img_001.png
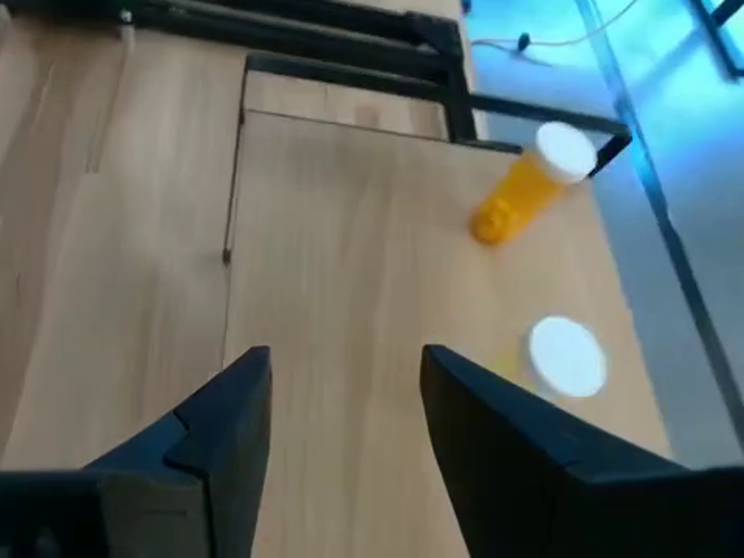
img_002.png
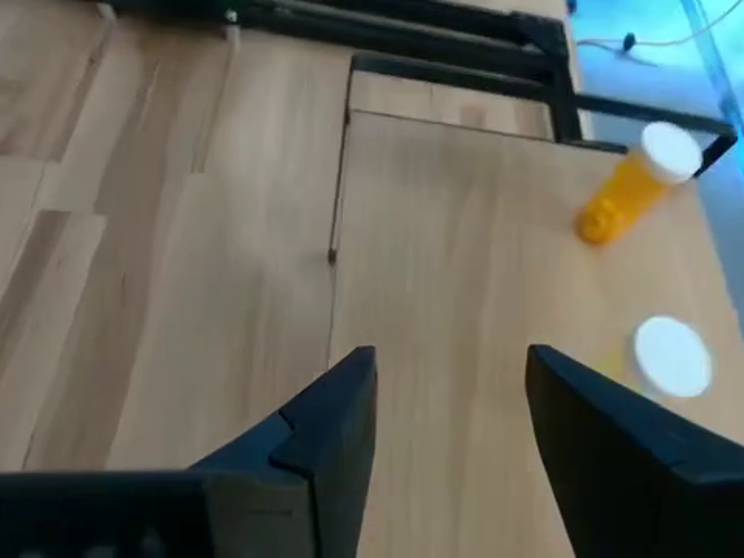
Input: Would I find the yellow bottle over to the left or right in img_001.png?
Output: Right
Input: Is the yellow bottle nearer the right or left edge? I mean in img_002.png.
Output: Right
